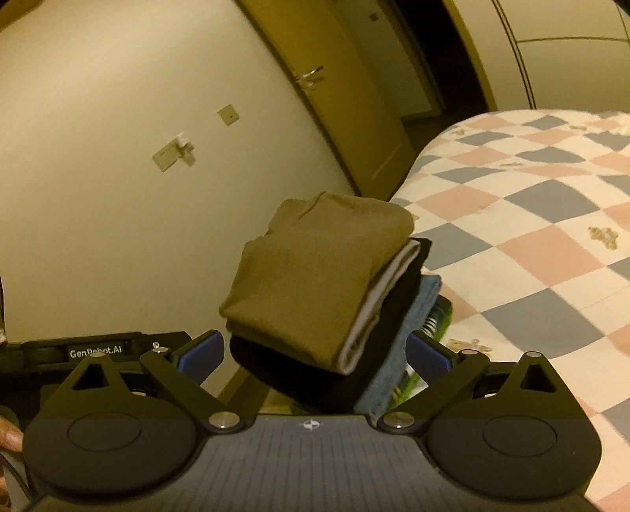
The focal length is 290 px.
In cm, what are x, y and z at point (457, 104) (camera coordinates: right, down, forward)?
(152.9, -174.4, 253.3)

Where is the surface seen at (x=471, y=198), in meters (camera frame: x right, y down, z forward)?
(0.367, -0.162, 0.605)

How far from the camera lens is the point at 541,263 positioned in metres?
0.414

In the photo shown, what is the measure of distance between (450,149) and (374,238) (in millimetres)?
765

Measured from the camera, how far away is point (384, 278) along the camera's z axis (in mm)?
317

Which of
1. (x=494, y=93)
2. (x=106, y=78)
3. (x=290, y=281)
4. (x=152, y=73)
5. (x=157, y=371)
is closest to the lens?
(x=157, y=371)

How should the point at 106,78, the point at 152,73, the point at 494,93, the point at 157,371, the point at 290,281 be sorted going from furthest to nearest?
the point at 494,93 > the point at 152,73 > the point at 106,78 > the point at 290,281 > the point at 157,371

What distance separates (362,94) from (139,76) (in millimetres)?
1366

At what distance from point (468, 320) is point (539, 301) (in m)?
0.134

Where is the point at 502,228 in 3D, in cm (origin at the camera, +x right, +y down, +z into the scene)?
(37.8, -7.9, 50.3)

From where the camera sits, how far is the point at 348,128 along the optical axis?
1.639 m

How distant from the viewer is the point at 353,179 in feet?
5.981

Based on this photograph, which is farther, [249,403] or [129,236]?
[249,403]

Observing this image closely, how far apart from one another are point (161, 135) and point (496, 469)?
4.416 ft

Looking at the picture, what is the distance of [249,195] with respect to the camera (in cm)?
135.6

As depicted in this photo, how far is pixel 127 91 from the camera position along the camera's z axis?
2.937ft

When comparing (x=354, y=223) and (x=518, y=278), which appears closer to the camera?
(x=354, y=223)

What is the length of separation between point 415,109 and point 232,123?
93.02 inches

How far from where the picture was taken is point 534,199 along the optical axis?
1.588ft

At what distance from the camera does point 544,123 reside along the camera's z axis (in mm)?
691

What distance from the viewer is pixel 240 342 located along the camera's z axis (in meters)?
0.384

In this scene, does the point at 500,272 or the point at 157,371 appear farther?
the point at 500,272

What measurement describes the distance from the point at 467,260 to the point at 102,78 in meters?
1.447
